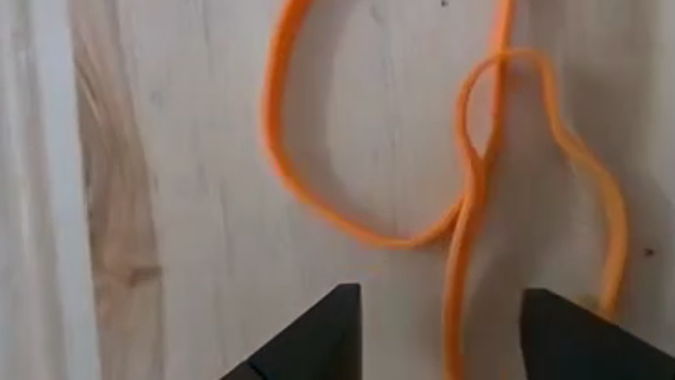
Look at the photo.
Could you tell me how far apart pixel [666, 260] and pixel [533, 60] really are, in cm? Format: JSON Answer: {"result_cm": 4.5}
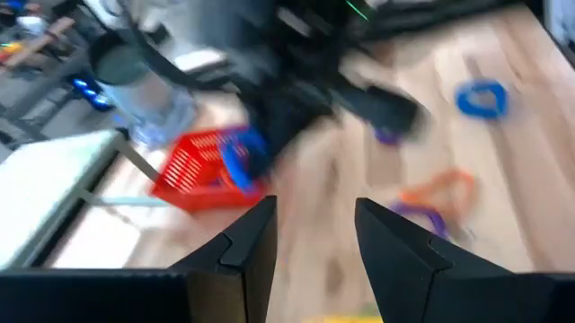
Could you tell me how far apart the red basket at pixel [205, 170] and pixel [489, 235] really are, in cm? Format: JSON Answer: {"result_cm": 37.0}
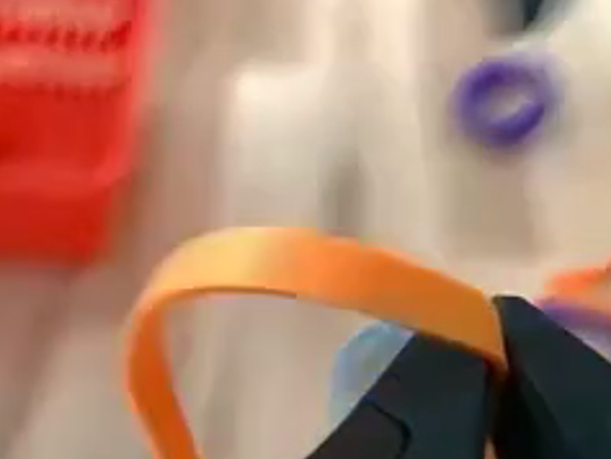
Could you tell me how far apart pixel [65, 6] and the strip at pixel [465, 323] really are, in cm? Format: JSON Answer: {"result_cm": 28.5}
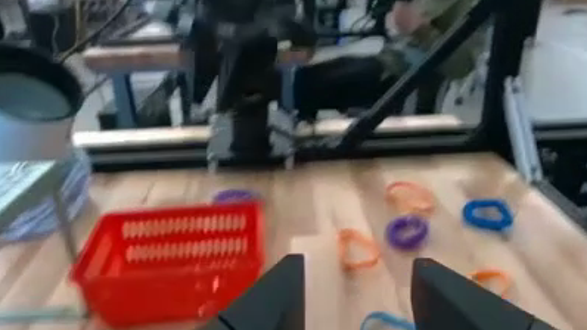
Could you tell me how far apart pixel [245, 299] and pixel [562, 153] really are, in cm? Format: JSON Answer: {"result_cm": 76.0}
